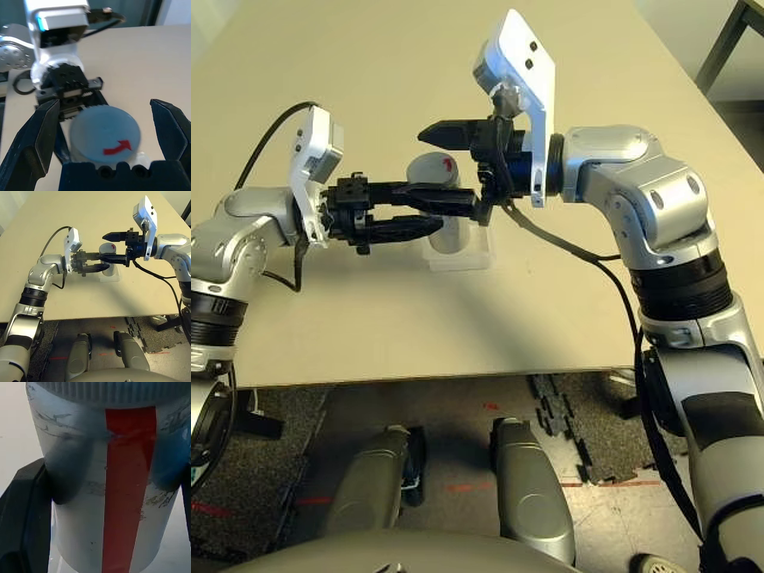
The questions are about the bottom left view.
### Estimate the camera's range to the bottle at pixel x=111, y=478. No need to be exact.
9 cm

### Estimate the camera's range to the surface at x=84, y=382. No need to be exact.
7 cm

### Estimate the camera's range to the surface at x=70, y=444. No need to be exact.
8 cm

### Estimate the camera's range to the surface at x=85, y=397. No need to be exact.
7 cm

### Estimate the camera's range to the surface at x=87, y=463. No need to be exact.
9 cm

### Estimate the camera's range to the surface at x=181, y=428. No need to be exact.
8 cm

